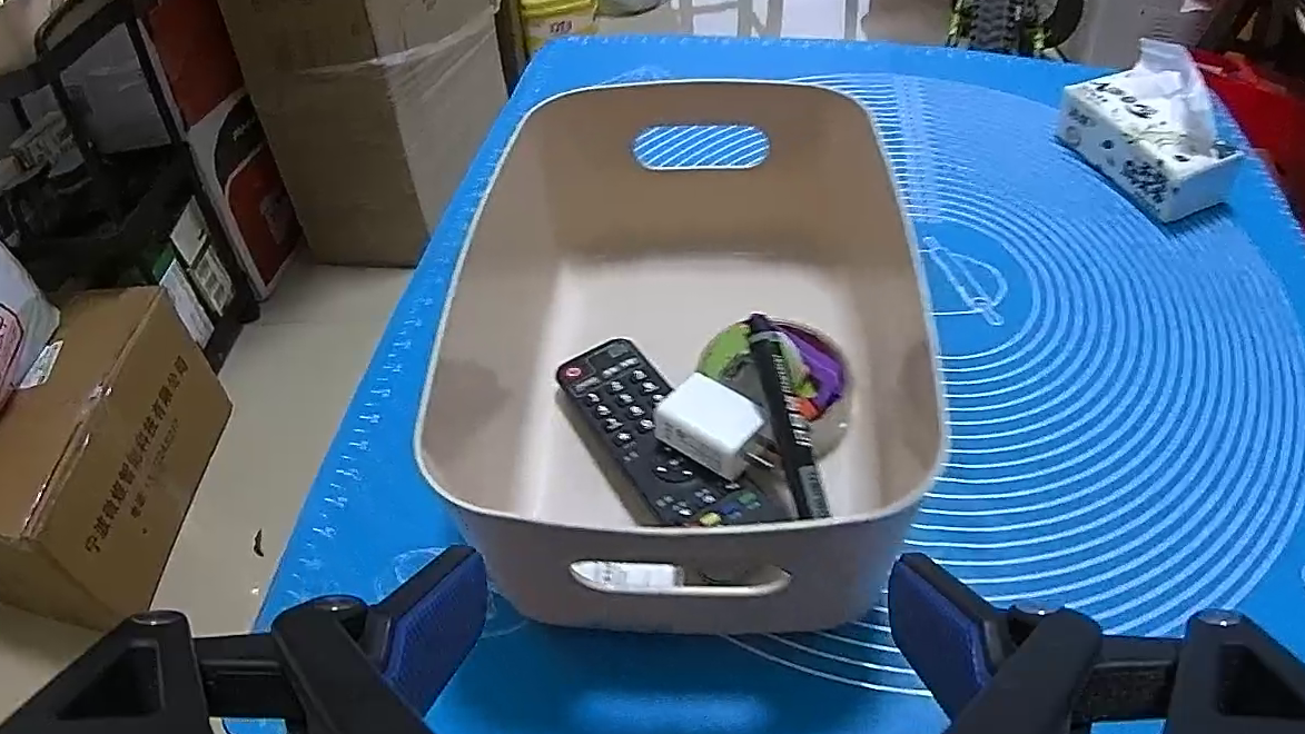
The z-distance from the camera to the blue mat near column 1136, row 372 is 46 cm.
Of the black rack and the black remote, nearest the camera position is the black remote.
To fit around the white charger plug, the fingers should spread 5 cm.
The distance separating the white charger plug near column 711, row 426 and the beige plastic bin near column 513, row 260 is roughly 14 cm.
Comparing how far the black marker and the tissue pack are from the camera, the nearer is the black marker.
